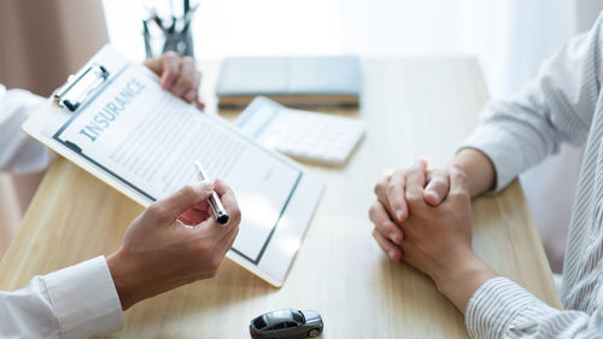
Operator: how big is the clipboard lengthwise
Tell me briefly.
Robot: Best guess, 318 millimeters.
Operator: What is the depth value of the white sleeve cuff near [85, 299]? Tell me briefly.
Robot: Depth: 890 millimeters.
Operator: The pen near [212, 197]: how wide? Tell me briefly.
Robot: That'd be about 9 millimeters.
